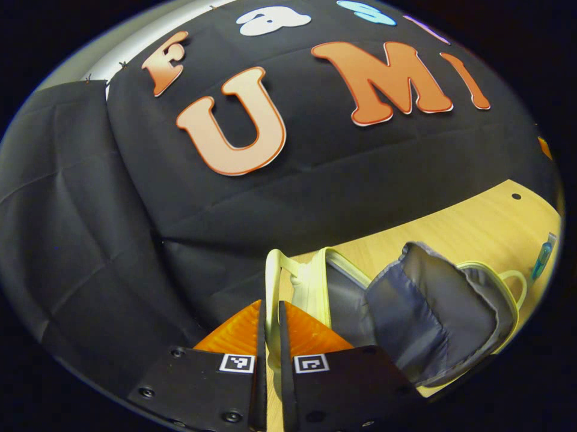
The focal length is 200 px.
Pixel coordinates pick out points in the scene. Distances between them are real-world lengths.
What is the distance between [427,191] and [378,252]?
0.297 m

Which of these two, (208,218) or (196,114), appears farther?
(208,218)

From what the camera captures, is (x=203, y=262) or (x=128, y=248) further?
(x=203, y=262)

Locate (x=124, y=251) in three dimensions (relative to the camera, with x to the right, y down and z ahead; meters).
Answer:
(-0.575, 0.139, 0.483)

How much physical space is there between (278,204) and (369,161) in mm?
320

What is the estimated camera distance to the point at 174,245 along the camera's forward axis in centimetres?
67.6

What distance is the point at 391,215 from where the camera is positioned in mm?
594

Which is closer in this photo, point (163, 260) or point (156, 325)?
point (156, 325)

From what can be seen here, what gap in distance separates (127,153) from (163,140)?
222 mm

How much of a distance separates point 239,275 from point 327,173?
22.11 inches

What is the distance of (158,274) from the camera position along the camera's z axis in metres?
0.579

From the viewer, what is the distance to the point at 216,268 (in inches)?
27.97

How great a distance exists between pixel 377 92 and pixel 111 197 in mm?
955

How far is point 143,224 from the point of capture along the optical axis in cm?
59.8

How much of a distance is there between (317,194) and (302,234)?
0.567 ft

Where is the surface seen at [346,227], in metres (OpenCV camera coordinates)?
(0.198, 0.042, 0.634)

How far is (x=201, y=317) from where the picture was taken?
0.665 metres

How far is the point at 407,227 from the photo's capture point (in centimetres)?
61.9

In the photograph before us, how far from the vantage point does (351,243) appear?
0.695 meters

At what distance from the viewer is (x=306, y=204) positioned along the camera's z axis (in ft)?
1.958

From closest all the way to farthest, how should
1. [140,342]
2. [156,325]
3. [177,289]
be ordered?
1. [140,342]
2. [156,325]
3. [177,289]

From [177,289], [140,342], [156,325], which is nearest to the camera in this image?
[140,342]

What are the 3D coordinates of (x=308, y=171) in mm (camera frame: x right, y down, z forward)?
(57, -144, 538)
